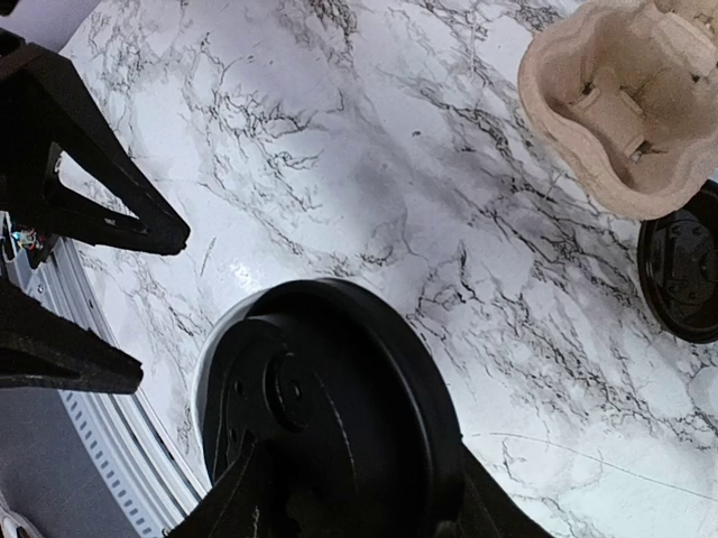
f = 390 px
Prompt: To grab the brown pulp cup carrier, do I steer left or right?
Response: right

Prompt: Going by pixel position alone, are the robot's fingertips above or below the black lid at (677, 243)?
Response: below

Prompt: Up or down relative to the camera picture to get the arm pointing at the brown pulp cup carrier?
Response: up

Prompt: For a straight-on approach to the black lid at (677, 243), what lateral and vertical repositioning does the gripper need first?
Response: right: 185 mm; up: 27 mm

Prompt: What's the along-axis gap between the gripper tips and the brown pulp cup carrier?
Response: 137 mm

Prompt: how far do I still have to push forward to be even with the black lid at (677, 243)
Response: 91 mm

